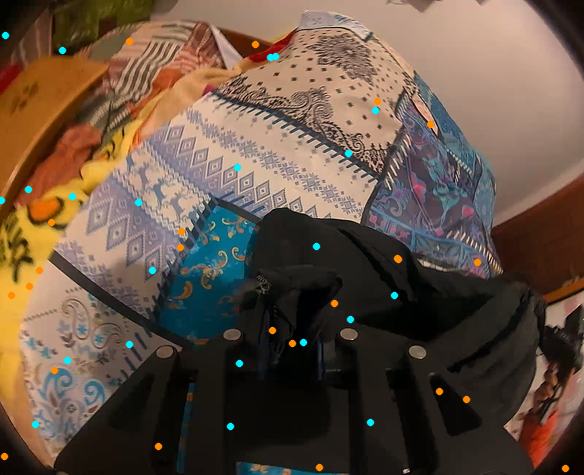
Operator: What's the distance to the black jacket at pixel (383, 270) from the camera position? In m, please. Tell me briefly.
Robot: About 0.170 m from the camera.
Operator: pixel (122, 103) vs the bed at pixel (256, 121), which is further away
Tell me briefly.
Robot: Pixel (122, 103) sits farther back.
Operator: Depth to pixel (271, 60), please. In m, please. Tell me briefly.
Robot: Maybe 0.222 m.
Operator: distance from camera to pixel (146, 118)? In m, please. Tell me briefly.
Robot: Roughly 0.184 m.
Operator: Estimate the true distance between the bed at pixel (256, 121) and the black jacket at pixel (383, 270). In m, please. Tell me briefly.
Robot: About 0.187 m.
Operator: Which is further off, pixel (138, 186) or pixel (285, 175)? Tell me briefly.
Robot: Pixel (285, 175) is the farther one.
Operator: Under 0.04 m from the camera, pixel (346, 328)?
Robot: No
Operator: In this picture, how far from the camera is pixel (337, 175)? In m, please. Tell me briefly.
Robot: Around 0.228 m.
